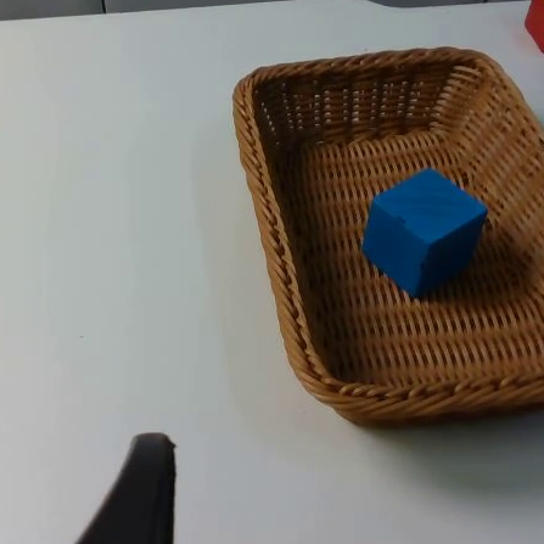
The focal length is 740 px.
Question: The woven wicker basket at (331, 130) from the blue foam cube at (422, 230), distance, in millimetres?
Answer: 166 mm

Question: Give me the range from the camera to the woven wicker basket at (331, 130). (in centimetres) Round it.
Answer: 59 cm

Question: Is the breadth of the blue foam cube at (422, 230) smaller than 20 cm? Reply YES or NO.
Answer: YES

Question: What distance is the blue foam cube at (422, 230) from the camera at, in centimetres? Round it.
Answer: 45 cm

